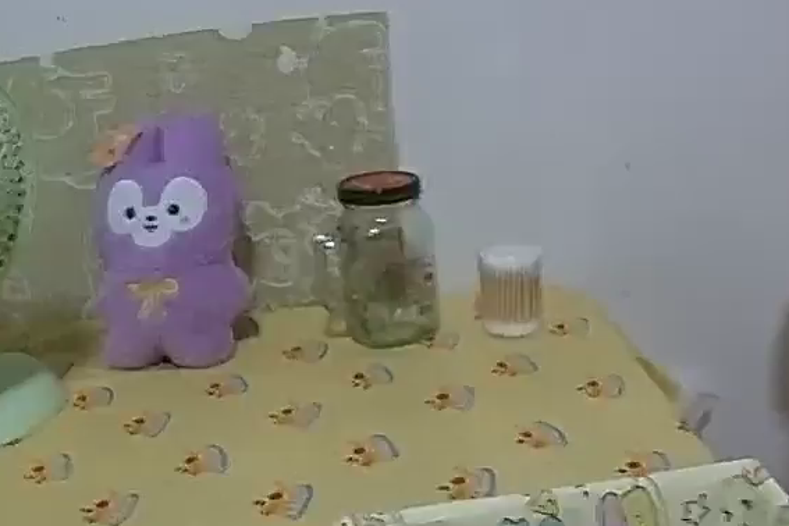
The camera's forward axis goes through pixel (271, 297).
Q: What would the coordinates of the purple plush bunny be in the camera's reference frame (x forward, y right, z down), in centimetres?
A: [73.7, -8.4, -10.4]
